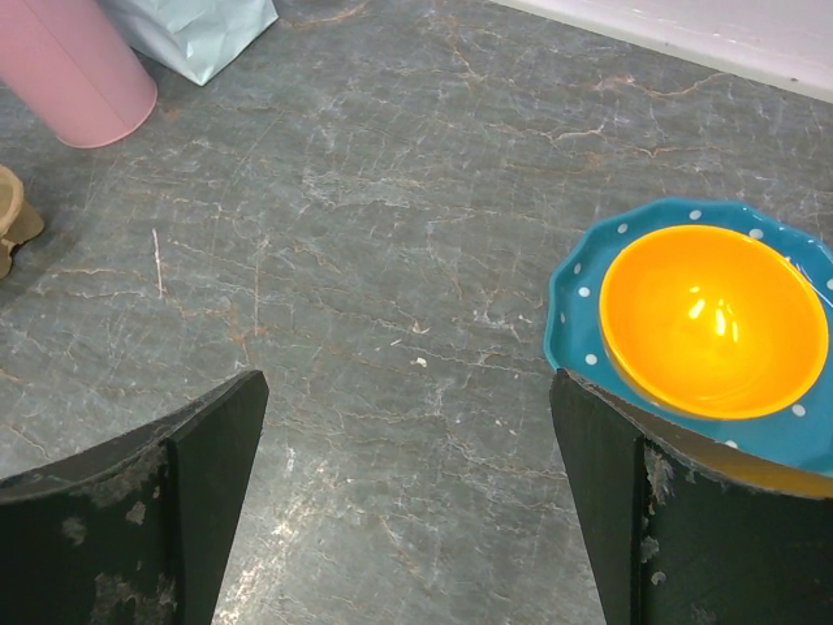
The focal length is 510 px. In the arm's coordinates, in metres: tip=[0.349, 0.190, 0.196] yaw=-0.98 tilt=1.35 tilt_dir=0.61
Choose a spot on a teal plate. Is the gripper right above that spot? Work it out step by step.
Teal plate: at (794, 436)
Where the gripper would land: (440, 486)
Error right in the picture ~ 0.204 m
Error up in the picture ~ 0.019 m
Picture right, in the arm's axes = (cos(yaw), sin(yaw)) = (cos(-0.98), sin(-0.98)) = (0.557, -0.830)
Picture up, in the arm's axes = (-sin(yaw), cos(yaw)) = (0.830, 0.557)
Move = error right * picture right + error up * picture up = 0.204 * (0.557, -0.830) + 0.019 * (0.830, 0.557) = (0.129, -0.159) m
Target = tip + move = (0.349, 0.190) + (0.129, -0.159) = (0.478, 0.031) m
Distance to move = sqrt(0.129**2 + (-0.159)**2) = 0.205 m
Lined up (within 0.02 m)? 0.205 >= 0.02, so no
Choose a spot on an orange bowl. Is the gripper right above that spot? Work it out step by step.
Orange bowl: at (716, 326)
Where the gripper would land: (440, 486)
Error right in the picture ~ 0.163 m
Error up in the picture ~ 0.076 m
Picture right, in the arm's axes = (cos(yaw), sin(yaw)) = (cos(-0.98), sin(-0.98)) = (0.557, -0.830)
Picture up, in the arm's axes = (-sin(yaw), cos(yaw)) = (0.830, 0.557)
Move = error right * picture right + error up * picture up = 0.163 * (0.557, -0.830) + 0.076 * (0.830, 0.557) = (0.154, -0.093) m
Target = tip + move = (0.349, 0.190) + (0.154, -0.093) = (0.503, 0.097) m
Distance to move = sqrt(0.154**2 + (-0.093)**2) = 0.180 m
Lined up (within 0.02 m)? 0.180 >= 0.02, so no
